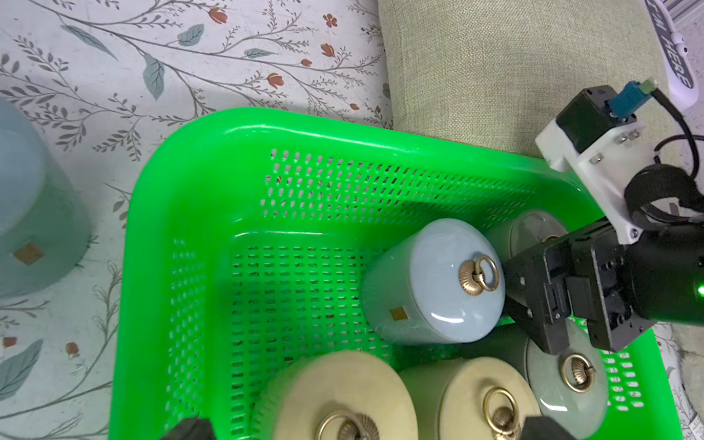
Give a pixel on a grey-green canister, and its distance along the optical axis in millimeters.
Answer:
(520, 231), 266 millimeters

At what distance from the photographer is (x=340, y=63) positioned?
0.370 m

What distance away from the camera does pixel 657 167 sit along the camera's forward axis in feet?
0.591

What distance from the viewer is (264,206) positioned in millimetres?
257

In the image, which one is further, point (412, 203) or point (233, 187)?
point (412, 203)

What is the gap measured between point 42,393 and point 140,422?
11.6 cm

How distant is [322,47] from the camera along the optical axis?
366 mm

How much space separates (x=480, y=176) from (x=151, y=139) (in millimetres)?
252

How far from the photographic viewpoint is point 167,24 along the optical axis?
0.312m

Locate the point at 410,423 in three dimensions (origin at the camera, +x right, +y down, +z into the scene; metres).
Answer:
(0.031, 0.101, 0.174)

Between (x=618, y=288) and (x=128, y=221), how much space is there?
0.859 feet

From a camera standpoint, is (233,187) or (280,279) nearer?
(233,187)

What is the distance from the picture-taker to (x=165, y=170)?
0.576 feet

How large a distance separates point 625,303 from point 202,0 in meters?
0.402

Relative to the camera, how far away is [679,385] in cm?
40.6

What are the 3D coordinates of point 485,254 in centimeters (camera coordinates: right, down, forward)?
(9.1, 2.3, 22.6)

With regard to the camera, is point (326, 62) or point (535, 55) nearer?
point (535, 55)

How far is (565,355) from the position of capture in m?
0.227
